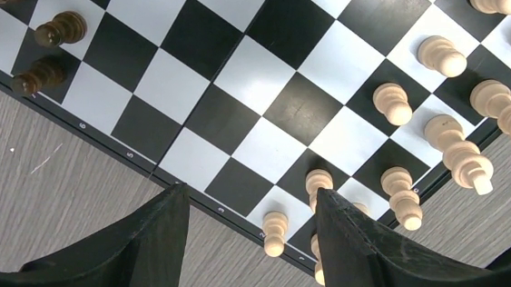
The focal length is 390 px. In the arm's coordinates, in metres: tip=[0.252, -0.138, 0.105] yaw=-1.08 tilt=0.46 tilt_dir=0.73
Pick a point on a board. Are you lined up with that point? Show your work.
Board: pixel (236, 89)
Spot straight below the gripper: (266, 121)
Offset right in the image ≈ -0.017 m
Offset up in the image ≈ 0.018 m
Image right, in the arm's axes = (cos(yaw), sin(yaw)) = (cos(-1.08), sin(-1.08)) = (0.471, -0.882)
Image up, in the arm's axes = (-sin(yaw), cos(yaw)) = (0.882, 0.471)
Move = offset right * image right + offset up * image up = -0.017 * (0.471, -0.882) + 0.018 * (0.882, 0.471) = (0.008, 0.023) m
Goal = tip + move = (0.252, -0.138) + (0.008, 0.023) = (0.260, -0.115) m
Length of the move = sqrt(0.008^2 + 0.023^2) = 0.024 m
Lined up (within 0.02 m)? 0.024 >= 0.02, so no
